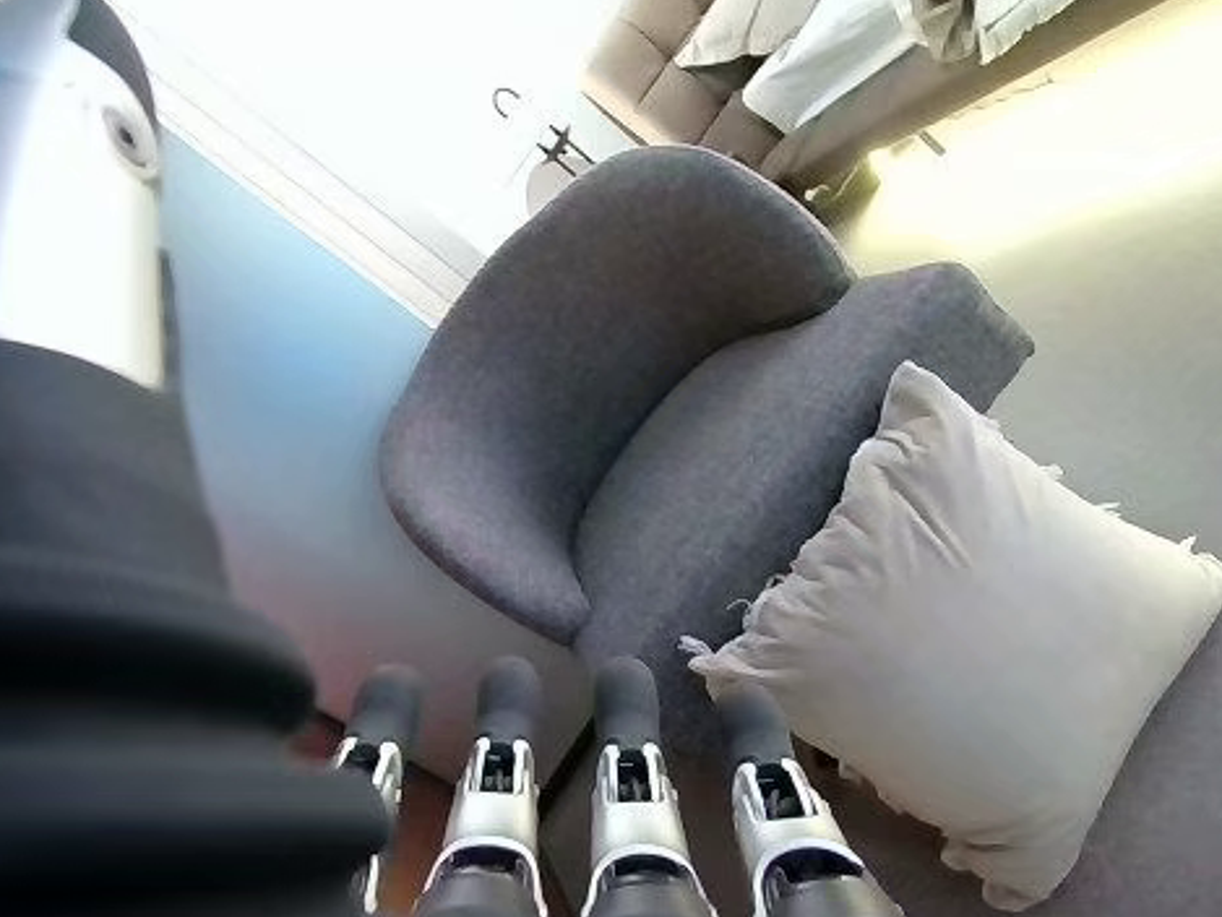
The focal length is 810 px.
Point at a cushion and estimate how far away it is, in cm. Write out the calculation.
Pixel: (975, 634)
Edges: (870, 781), (1072, 493)
Apparent size = √((1072 - 870)² + (781 - 493)²) = 352 px
Actual size ≈ 29.8 cm
Distance = focal length × actual size / apparent size = 810 × 29.8 / 352 = 68.6 cm
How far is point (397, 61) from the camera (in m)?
2.01
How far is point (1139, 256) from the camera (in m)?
1.08
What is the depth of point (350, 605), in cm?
142.8
